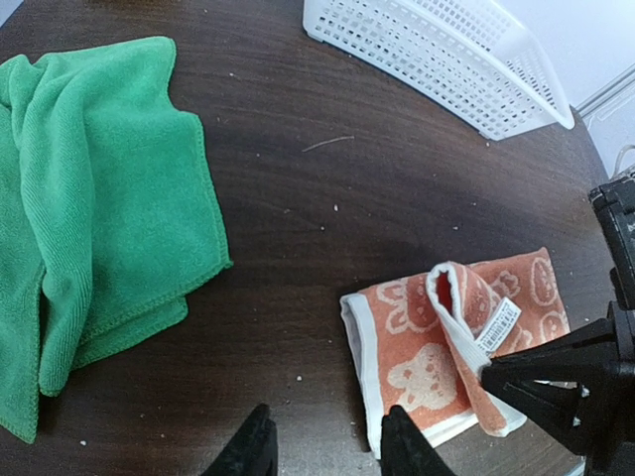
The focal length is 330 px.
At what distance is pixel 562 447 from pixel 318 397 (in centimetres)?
30.6

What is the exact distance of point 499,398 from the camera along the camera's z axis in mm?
165

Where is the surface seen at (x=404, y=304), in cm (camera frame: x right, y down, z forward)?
(5.5, 4.0, 22.6)

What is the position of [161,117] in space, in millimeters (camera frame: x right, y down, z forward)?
(-110, -87, 193)

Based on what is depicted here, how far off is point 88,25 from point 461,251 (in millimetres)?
428

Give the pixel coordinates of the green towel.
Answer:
(90,219)

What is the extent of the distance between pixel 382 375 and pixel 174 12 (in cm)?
38.6

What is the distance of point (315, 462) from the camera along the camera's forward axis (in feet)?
0.598

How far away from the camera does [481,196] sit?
330mm

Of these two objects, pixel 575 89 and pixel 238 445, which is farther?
pixel 575 89

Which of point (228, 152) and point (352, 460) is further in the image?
point (228, 152)

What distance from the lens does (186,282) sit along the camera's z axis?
186mm

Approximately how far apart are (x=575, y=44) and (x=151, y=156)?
0.825 m

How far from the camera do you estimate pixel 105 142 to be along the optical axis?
16.5 cm

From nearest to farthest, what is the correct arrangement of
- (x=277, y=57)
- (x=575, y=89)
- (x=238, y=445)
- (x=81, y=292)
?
1. (x=238, y=445)
2. (x=81, y=292)
3. (x=277, y=57)
4. (x=575, y=89)

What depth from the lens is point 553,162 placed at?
0.450 m

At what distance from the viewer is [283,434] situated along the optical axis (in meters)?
0.182

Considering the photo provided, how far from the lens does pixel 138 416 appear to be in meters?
0.154
